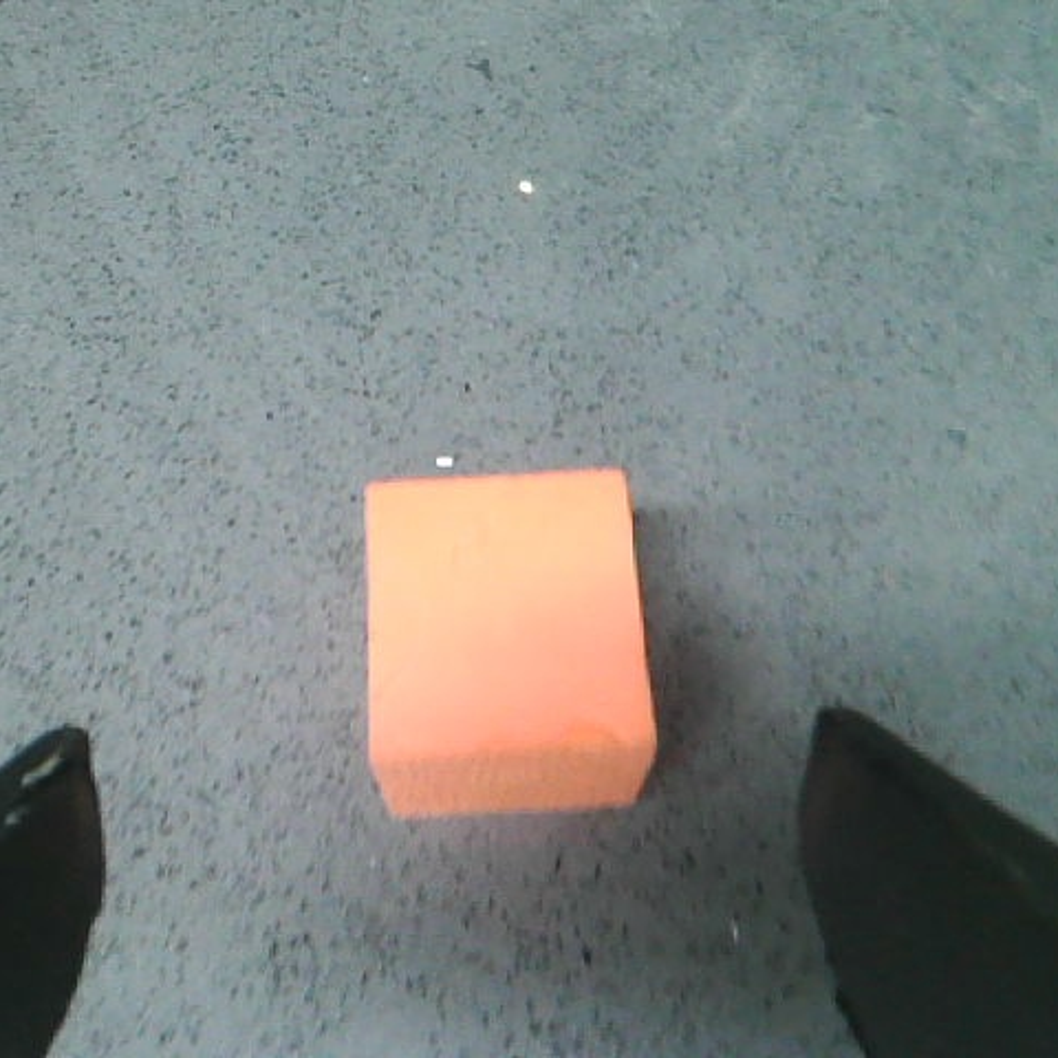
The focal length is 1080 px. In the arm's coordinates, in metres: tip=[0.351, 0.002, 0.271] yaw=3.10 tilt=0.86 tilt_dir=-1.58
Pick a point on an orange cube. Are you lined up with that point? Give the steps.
Orange cube: at (510, 640)
Going straight down, the gripper lands at: (503, 967)
Offset right in the image ~ 0.006 m
Offset up in the image ~ 0.056 m
Image right, in the arm's axes = (cos(yaw), sin(yaw)) = (cos(3.10), sin(3.10)) = (-0.999, 0.042)
Image up, in the arm's axes = (-sin(yaw), cos(yaw)) = (-0.042, -0.999)
Move = offset right * image right + offset up * image up = 0.006 * (-0.999, 0.042) + 0.056 * (-0.042, -0.999) = (-0.008, -0.056) m
Goal = tip + move = (0.351, 0.002) + (-0.008, -0.056) = (0.343, -0.054) m
Distance to move = sqrt((-0.008)**2 + (-0.056)**2) = 0.057 m
Lined up (within 0.02 m)? 0.057 >= 0.02, so no
